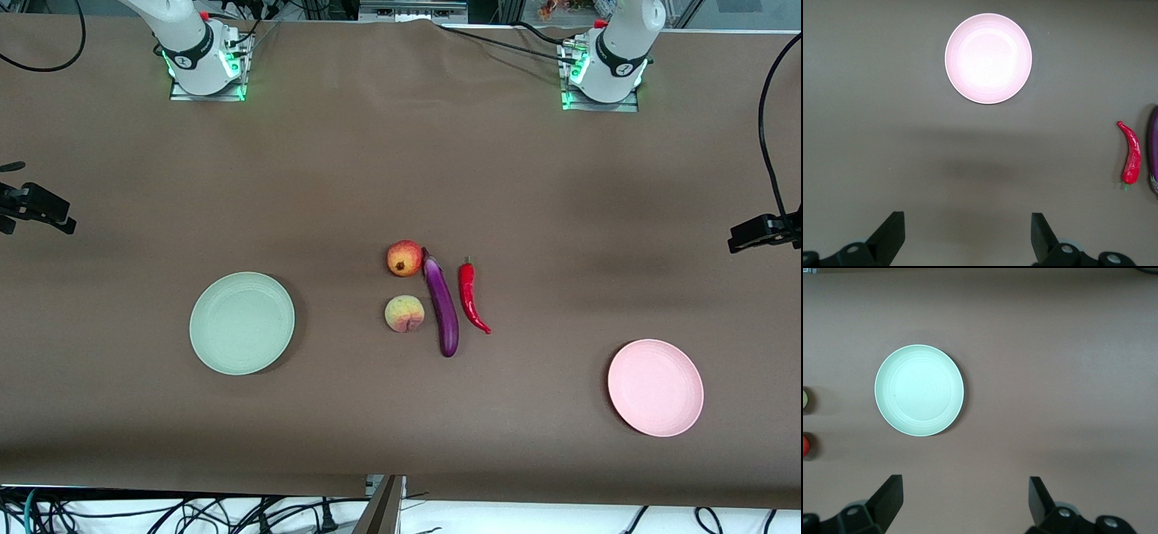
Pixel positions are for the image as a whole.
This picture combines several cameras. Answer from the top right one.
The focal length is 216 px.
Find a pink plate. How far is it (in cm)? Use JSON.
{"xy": [988, 58], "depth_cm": 50.1}
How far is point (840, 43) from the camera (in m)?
0.507
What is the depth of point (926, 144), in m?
0.547
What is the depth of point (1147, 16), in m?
0.485
